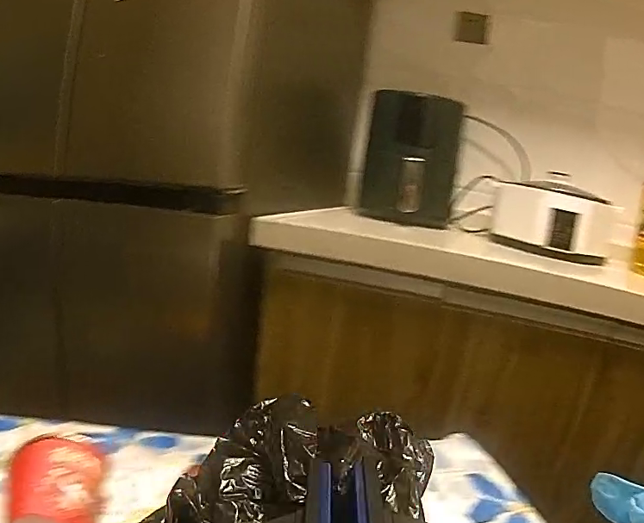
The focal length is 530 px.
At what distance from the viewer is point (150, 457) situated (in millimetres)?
422

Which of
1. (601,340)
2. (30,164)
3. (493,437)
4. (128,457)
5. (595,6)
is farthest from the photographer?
(595,6)

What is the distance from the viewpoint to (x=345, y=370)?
935 mm

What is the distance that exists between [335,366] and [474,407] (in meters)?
0.257

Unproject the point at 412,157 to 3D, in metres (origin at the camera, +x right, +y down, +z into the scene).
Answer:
(0.191, -0.227, 1.123)

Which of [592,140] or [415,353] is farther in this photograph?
[592,140]

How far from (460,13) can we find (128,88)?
0.911 m

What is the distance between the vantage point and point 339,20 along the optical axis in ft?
3.704

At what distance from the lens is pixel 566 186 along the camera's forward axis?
1.053 meters

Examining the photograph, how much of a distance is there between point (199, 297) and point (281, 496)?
2.459ft

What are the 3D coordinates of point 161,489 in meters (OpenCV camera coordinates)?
(-0.127, 0.173, 0.372)

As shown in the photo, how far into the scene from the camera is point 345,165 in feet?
4.498

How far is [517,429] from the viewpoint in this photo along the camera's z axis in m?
0.844

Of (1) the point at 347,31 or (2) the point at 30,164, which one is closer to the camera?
(2) the point at 30,164

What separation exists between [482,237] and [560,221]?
0.604 ft

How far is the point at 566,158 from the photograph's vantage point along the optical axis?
1.258 metres

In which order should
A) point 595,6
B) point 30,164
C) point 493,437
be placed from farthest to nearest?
point 595,6 → point 30,164 → point 493,437

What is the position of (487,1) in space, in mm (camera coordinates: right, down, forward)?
(430, -721, 1275)

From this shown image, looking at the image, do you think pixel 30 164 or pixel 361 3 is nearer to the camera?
pixel 30 164

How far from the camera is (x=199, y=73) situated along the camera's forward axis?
801mm

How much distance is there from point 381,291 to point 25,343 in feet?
2.507

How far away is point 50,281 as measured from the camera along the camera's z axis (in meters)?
0.965

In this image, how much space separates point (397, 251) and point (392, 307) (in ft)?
0.320
